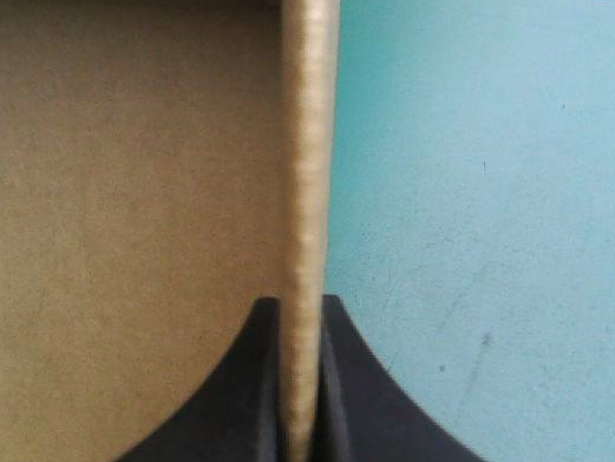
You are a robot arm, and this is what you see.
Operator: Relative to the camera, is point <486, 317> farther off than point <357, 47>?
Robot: No
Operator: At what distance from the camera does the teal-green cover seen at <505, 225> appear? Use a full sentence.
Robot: Looking through the camera, the teal-green cover seen at <505, 225> is about 18.3in away.
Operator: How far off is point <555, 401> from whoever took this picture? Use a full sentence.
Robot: Point <555, 401> lies at roughly 16.0in from the camera.
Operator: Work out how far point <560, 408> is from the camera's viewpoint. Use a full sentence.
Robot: The camera sees point <560, 408> at a depth of 15.9in.
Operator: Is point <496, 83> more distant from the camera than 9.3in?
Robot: Yes
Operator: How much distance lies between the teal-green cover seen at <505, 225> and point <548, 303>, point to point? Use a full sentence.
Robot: The straight-line distance between the teal-green cover seen at <505, 225> and point <548, 303> is 2.6in.
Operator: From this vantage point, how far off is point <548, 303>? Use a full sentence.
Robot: The camera sees point <548, 303> at a depth of 17.1in.
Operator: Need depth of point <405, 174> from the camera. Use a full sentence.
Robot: The distance between the lens and point <405, 174> is 19.5in.
